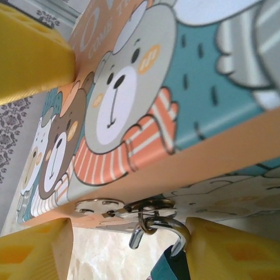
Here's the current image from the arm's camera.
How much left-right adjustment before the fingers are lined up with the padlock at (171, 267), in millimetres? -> It comes to 17 millimetres right.
